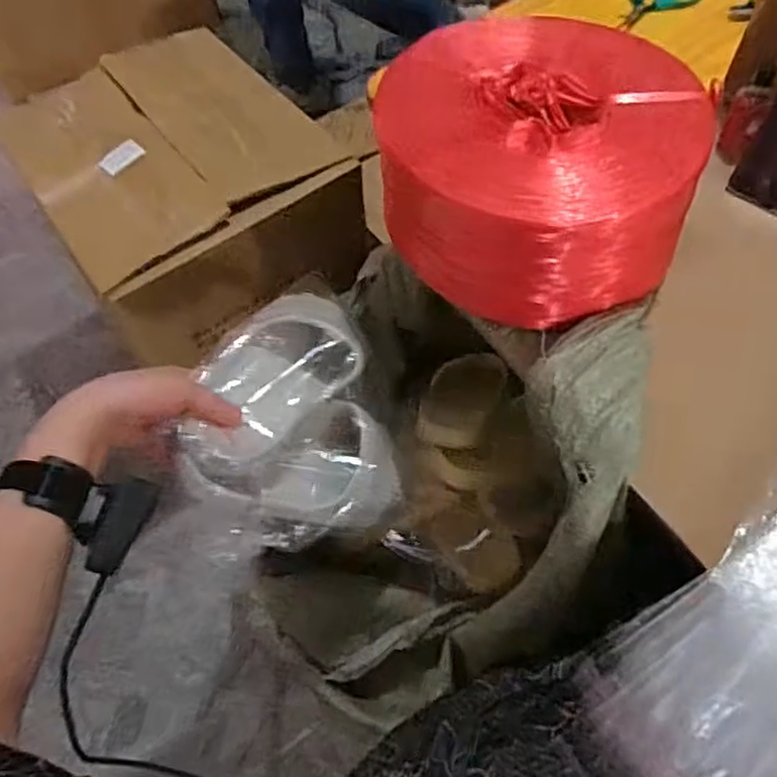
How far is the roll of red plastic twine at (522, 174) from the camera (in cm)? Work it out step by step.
Edge pixels: (376, 137), (716, 137)
Real span: about 30.1 cm
Span in the image = 716 - 376 = 340 px
Focal length: about 680 px
Depth = focal length * real span / span in the image = 680 * 30.1 / 340 = 60.2 cm
